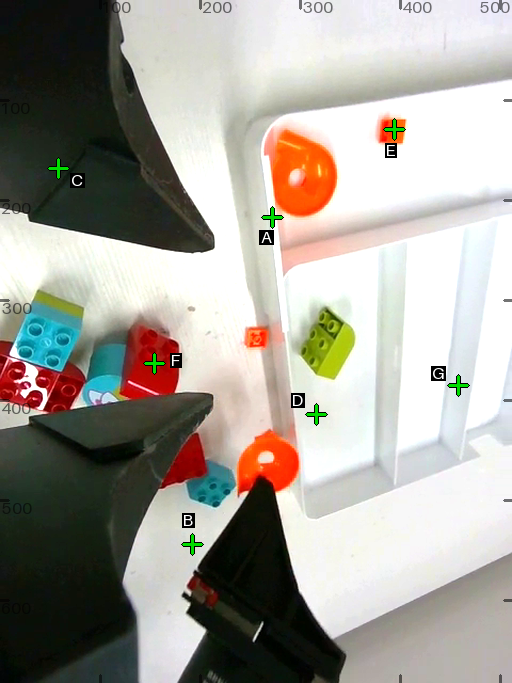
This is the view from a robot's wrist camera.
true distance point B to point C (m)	0.42
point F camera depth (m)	0.27
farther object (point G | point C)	point G
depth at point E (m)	0.28
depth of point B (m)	0.42
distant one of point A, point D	point D
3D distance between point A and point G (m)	0.27
